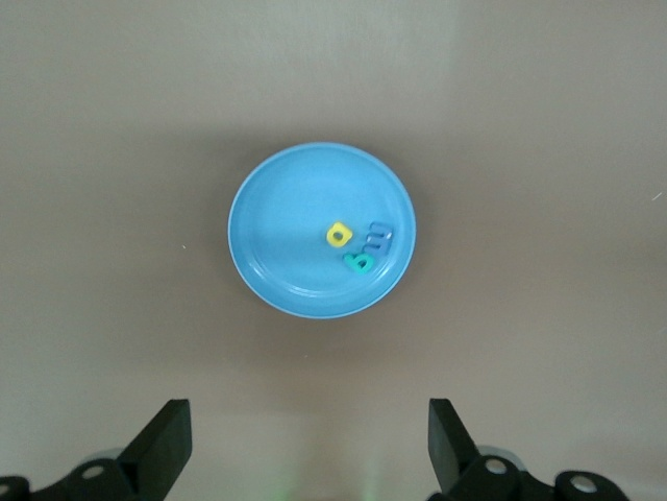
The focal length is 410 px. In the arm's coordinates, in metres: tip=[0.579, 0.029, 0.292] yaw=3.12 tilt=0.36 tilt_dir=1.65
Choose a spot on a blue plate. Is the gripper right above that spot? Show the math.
Blue plate: at (311, 187)
Spot straight below the gripper: (315, 195)
Gap right in the picture: about -0.004 m
Gap up in the picture: about 0.009 m
Picture right, in the arm's axes = (cos(yaw), sin(yaw)) = (cos(3.12), sin(3.12)) = (-1.000, 0.022)
Picture up, in the arm's axes = (-sin(yaw), cos(yaw)) = (-0.022, -1.000)
Move = gap right * picture right + gap up * picture up = -0.004 * (-1.000, 0.022) + 0.009 * (-0.022, -1.000) = (0.004, -0.009) m
Goal = tip + move = (0.579, 0.029) + (0.004, -0.009) = (0.583, 0.020) m
Distance to move = sqrt(0.004^2 + (-0.009)^2) = 0.010 m
Lined up (within 0.02 m)? 0.010 < 0.02, so yes
